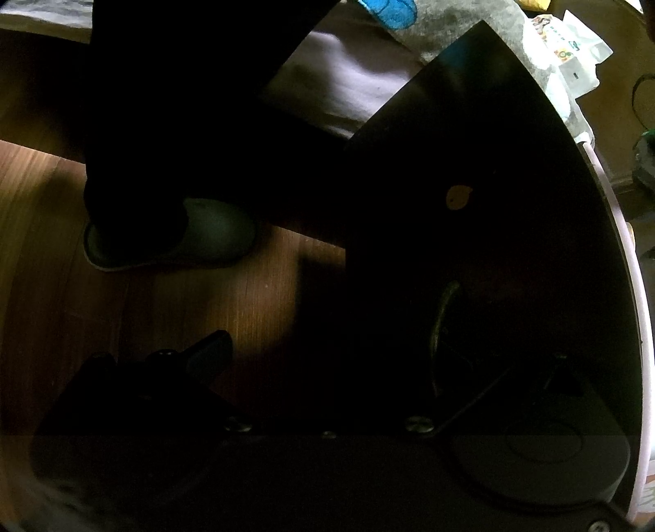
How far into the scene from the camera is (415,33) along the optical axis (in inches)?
8.92

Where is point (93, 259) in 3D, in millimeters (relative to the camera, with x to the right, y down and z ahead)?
(-271, -13, 272)

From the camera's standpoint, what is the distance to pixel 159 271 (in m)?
0.321

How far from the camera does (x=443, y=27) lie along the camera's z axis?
0.220 meters

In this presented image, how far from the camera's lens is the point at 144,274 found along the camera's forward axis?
1.017 feet

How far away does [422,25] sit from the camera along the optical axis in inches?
8.66

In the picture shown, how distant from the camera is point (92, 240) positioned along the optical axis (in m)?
0.274

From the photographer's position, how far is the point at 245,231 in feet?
1.202

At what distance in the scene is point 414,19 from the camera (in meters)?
0.214
